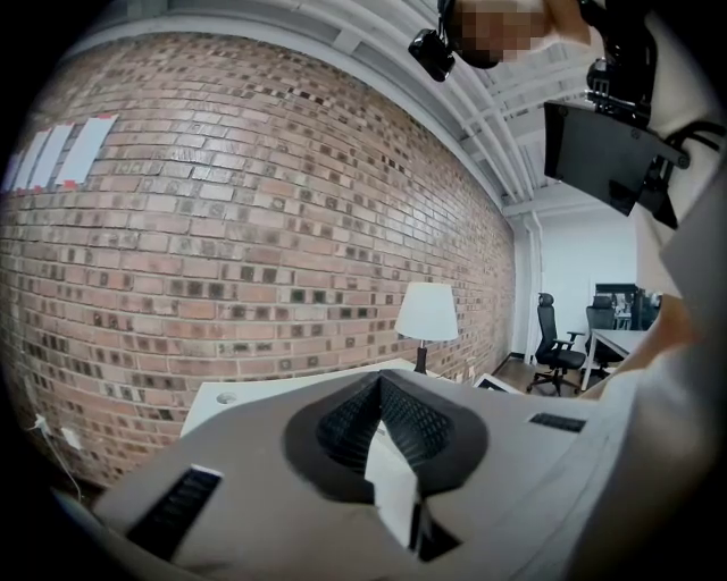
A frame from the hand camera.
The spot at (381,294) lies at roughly 740mm from the camera.
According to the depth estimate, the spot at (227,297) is 417mm from the camera.
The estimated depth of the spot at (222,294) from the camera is 406mm.
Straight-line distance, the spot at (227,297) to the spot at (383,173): 824mm.
